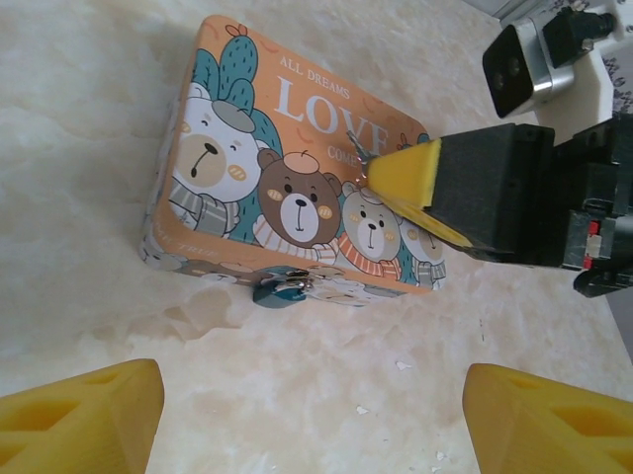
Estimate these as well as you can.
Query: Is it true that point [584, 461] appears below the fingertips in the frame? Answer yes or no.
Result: Yes.
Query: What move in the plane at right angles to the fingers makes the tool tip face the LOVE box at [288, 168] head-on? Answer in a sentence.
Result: Shift it 0.013 m to the left and 0.017 m up.
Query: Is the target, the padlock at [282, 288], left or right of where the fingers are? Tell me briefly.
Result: Left, as far as I can tell.
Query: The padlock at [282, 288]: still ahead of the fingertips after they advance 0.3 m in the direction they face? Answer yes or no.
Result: No.
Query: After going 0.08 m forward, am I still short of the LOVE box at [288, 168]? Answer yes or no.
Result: Yes.
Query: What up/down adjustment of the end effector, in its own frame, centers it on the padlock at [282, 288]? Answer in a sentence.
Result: In gripper coordinates, the vertical correction needed to align with the padlock at [282, 288] is 0.052 m down.
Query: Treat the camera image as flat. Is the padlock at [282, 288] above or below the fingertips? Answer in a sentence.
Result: The padlock at [282, 288] appears above the fingertips in the camera image.
